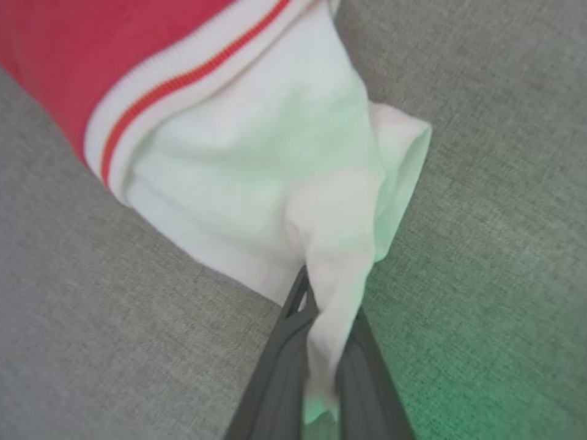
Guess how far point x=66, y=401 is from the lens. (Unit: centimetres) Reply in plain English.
Point x=66, y=401 lies at roughly 11.6 cm from the camera.

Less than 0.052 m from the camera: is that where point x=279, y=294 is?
no

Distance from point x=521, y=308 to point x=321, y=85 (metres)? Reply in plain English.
In the real scene, point x=321, y=85 and point x=521, y=308 are separated by 0.090 m, point to point.

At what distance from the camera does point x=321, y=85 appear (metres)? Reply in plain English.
Seen from the camera, point x=321, y=85 lies at a depth of 0.071 m.

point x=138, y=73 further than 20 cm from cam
no

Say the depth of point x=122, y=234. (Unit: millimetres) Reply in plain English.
Looking through the camera, point x=122, y=234 is about 114 mm away.

